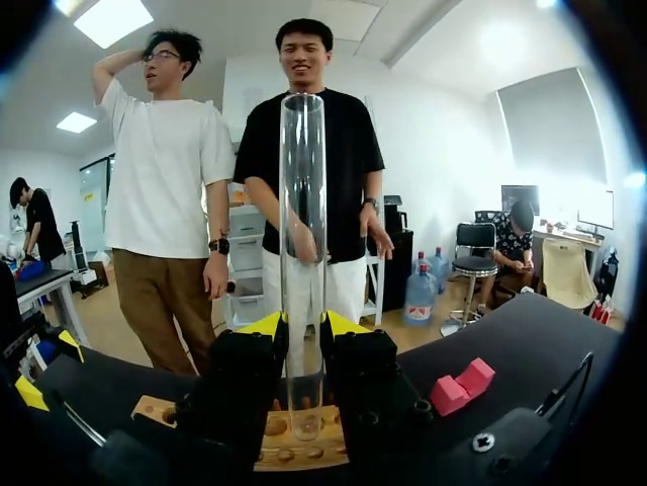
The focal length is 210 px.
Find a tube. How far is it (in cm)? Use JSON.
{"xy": [301, 179], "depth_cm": 9.5}
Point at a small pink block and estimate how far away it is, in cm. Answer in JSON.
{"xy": [443, 395], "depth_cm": 16.0}
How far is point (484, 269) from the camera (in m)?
0.987
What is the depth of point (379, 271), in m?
1.493
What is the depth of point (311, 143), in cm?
9.5
